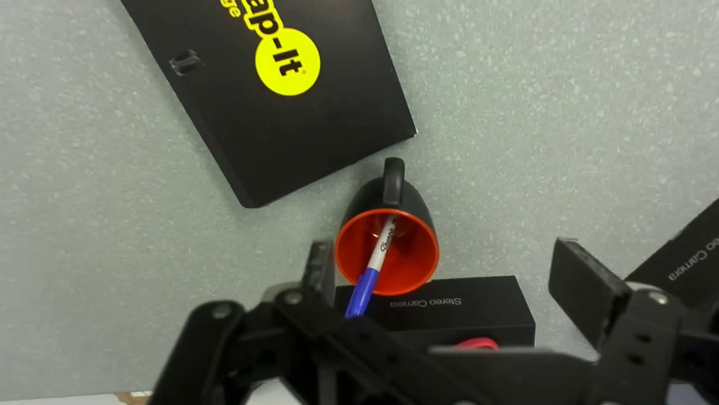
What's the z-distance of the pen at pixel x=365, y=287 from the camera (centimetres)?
35.4 centimeters

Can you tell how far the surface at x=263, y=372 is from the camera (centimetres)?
11.5 centimeters

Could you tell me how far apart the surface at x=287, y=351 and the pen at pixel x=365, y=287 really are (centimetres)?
24.1 centimeters

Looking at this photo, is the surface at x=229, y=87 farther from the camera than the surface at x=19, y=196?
no

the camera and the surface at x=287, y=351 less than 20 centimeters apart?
yes

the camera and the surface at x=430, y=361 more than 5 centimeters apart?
yes

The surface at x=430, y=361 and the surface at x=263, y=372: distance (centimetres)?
5.3 centimeters

